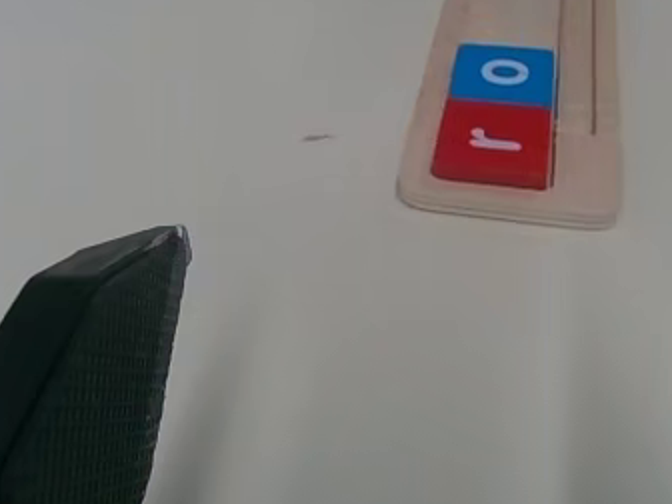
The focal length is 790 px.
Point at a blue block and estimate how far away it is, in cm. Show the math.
Location: (493, 73)
Edge pixels: (454, 69), (555, 80)
Size in the image = √((555 − 454)² + (80 − 69)²) = 102 px
Actual size ≈ 3.0 cm
Depth = focal length × actual size ÷ size in the image = 790 × 3.0 ÷ 102 = 23.2 cm
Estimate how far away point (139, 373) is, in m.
0.086
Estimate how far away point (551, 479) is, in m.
0.155
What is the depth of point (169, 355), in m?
0.098
